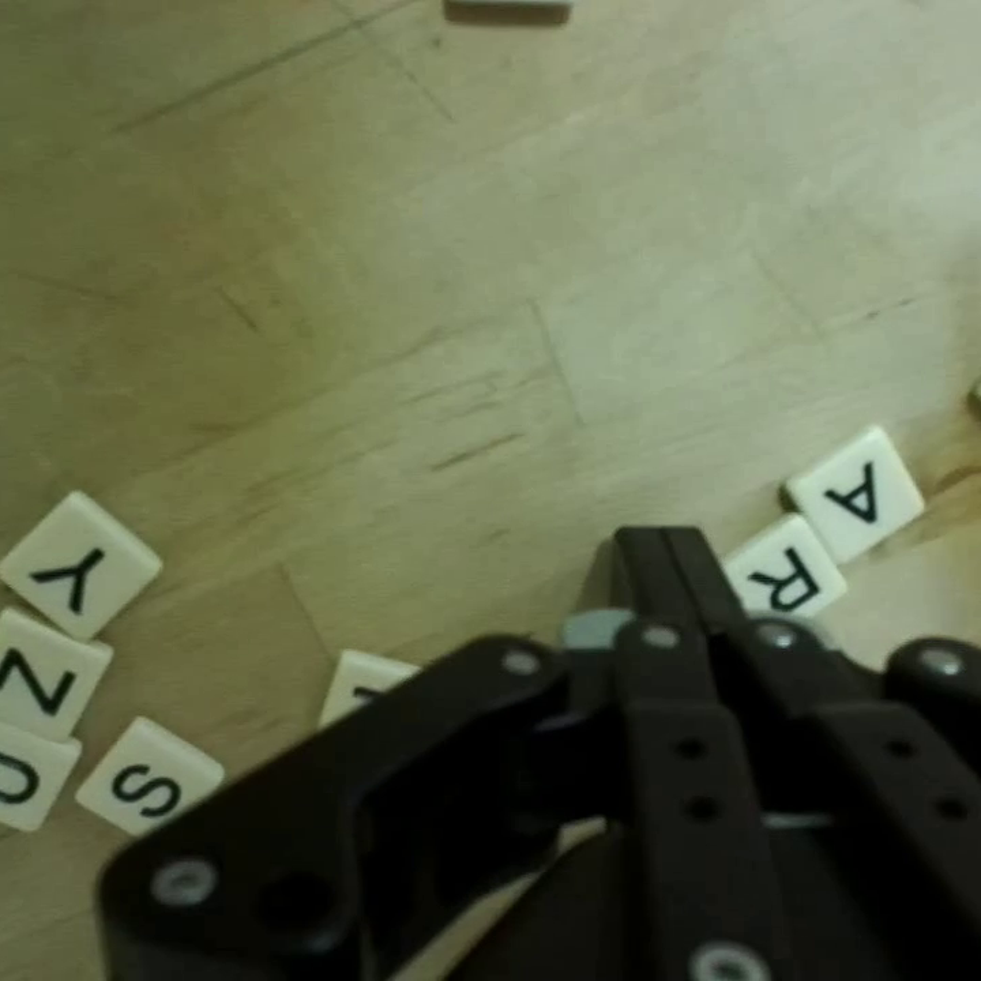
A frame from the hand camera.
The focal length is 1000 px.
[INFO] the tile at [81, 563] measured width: 2.0 cm
